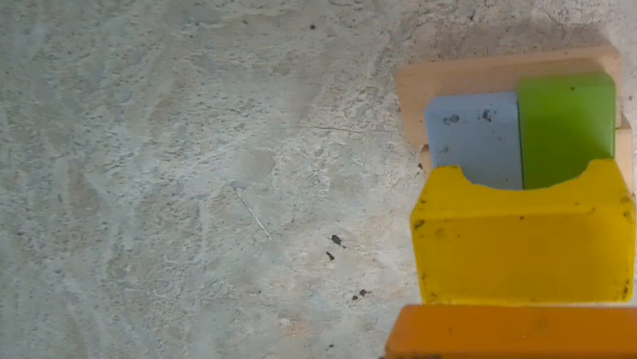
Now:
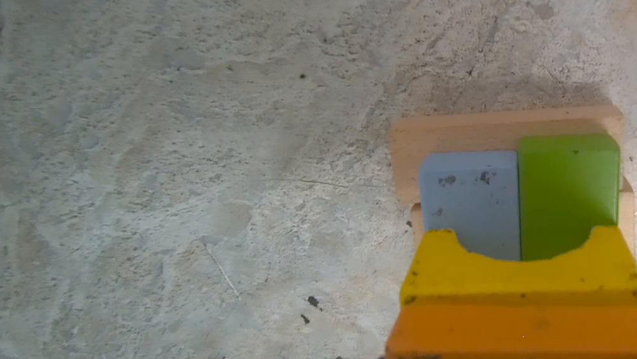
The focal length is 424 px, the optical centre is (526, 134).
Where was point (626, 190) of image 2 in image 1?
[624, 127]
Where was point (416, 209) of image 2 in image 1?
[425, 150]
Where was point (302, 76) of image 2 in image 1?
[312, 27]
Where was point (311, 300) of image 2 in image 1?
[335, 238]
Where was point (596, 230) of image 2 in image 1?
[593, 162]
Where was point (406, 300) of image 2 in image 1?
[416, 231]
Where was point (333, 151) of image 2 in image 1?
[347, 98]
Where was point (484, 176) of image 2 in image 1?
[486, 115]
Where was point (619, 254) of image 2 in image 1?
[613, 182]
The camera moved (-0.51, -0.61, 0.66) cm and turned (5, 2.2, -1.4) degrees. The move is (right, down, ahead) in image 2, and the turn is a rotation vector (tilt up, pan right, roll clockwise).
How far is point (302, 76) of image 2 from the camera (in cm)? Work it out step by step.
In image 1: (312, 27)
Lens distortion: small, but non-square pixels can throw off triangulation
Depth ≈ 14.3 cm
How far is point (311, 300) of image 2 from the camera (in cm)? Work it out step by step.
In image 1: (335, 238)
Lens distortion: small, but non-square pixels can throw off triangulation
Depth ≈ 16.5 cm
